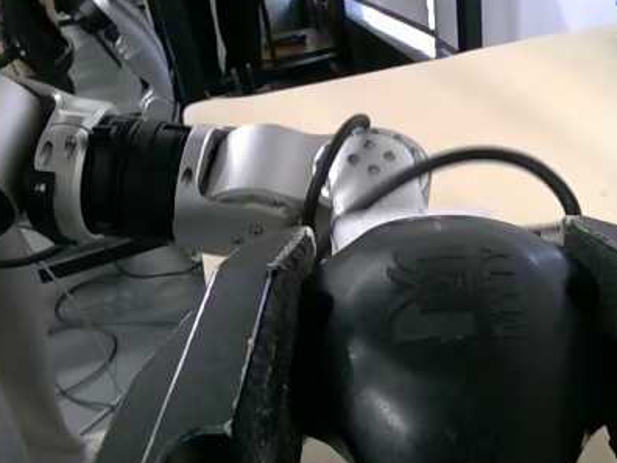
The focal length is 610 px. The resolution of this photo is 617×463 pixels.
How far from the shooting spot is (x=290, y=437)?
81mm

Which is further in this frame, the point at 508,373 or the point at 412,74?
the point at 412,74

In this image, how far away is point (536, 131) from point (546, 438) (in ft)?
1.677

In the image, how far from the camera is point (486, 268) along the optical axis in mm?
80

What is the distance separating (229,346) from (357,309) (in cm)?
1.9

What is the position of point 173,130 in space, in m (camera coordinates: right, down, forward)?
(-0.065, -0.050, 0.305)

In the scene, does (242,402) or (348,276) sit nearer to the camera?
(242,402)

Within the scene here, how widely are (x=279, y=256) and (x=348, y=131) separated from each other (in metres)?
0.210

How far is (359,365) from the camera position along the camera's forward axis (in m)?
0.075

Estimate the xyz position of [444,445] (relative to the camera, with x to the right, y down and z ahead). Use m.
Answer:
(0.015, 0.023, 0.066)

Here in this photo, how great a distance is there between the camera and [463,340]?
0.237ft

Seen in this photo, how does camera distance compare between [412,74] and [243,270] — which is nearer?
[243,270]

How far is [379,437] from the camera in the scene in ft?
0.229

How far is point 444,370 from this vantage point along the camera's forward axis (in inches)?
2.77

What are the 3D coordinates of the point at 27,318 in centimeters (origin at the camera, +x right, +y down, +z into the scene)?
(-39.1, 12.1, 91.1)

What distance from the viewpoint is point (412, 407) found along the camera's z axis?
0.227 feet

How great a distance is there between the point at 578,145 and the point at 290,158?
31.7cm

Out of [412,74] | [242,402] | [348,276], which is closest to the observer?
[242,402]

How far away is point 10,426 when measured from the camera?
0.747 meters

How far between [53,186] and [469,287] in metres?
0.258

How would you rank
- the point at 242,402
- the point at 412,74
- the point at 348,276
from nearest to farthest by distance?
the point at 242,402
the point at 348,276
the point at 412,74

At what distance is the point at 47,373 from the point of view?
3.147 feet

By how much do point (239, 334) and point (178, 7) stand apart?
1.277 m
